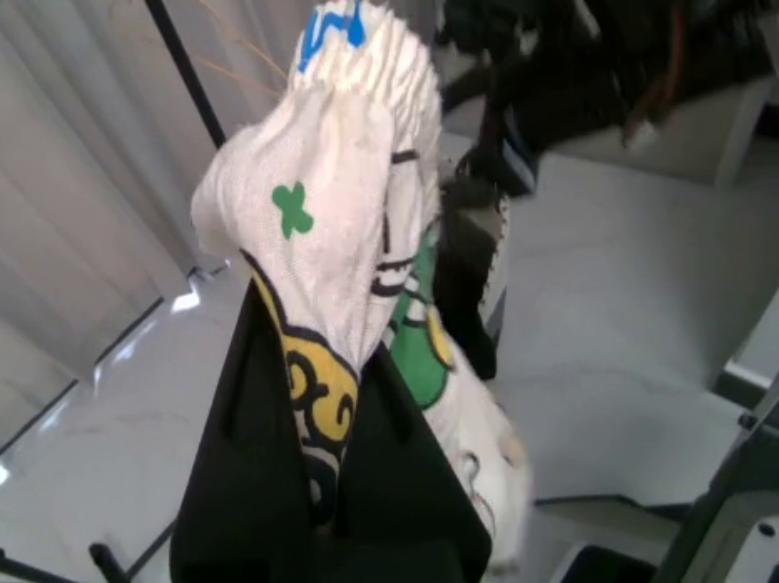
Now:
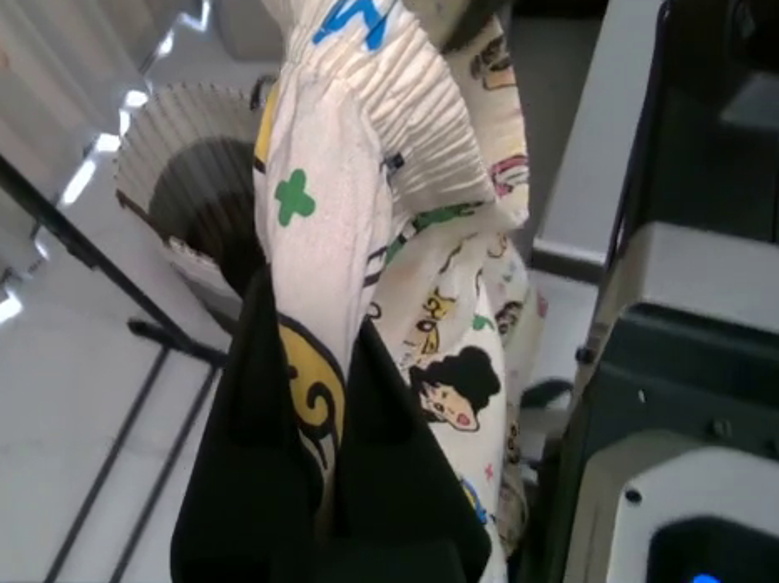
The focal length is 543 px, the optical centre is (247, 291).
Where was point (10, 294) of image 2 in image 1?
[193, 289]
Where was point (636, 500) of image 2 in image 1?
[769, 534]
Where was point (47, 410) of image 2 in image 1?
[197, 394]
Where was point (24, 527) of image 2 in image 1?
[153, 486]
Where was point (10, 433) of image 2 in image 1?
[162, 404]
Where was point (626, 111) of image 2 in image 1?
out of view
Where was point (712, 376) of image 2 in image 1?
out of view
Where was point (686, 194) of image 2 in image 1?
out of view
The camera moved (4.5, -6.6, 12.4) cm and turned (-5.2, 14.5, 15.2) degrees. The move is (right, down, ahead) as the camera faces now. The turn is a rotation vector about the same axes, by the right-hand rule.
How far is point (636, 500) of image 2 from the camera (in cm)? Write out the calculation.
Match in image 1: (769, 534)
Lens distortion: small
Corrected for the turn = (769, 534) rotated by (5.2, -14.5, -15.2) degrees = (574, 341)
Parallax in y = 341 - 500 = -159 px
Pixels from centre = 341 - 291 = 50 px
Depth = (focal length · move down - pixels from centre · move ahead) / parallax = (543 · (-6.6) - 50 · 12.4) / (-159) = (-3583.8 - 620) / (-159) = -4203.8 / (-159) = 26.4 cm
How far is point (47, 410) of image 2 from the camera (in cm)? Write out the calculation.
Match in image 1: (197, 394)
Lens distortion: small
Corrected for the turn = (197, 394) rotated by (5.2, -14.5, -15.2) degrees = (79, 376)
Parallax in y = 376 - 410 = -34 px
Pixels from centre = 376 - 291 = 85 px
Depth = (focal length · move down - pixels from centre · move ahead) / parallax = (543 · (-6.6) - 85 · 12.4) / (-34) = (-3583.8 - 1054) / (-34) = -4637.8 / (-34) = 136.4 cm
